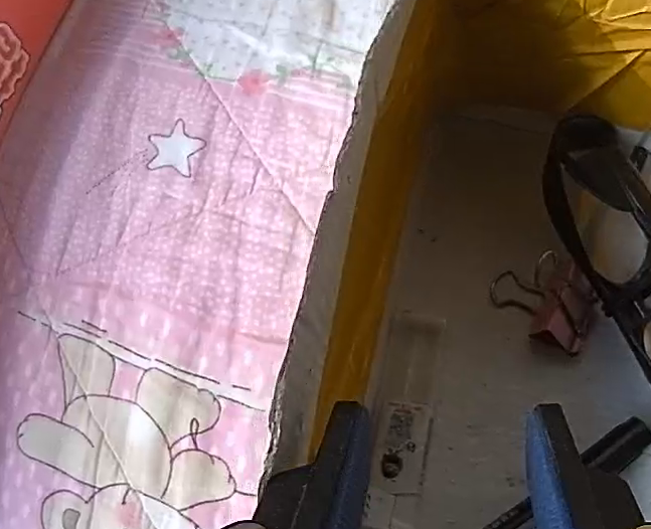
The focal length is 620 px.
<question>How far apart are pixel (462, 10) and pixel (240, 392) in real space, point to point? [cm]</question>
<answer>16.0 cm</answer>
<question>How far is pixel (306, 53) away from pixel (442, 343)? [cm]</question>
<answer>15.1 cm</answer>
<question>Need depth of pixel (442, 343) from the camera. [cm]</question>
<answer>22.9 cm</answer>
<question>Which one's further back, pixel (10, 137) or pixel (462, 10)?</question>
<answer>pixel (10, 137)</answer>
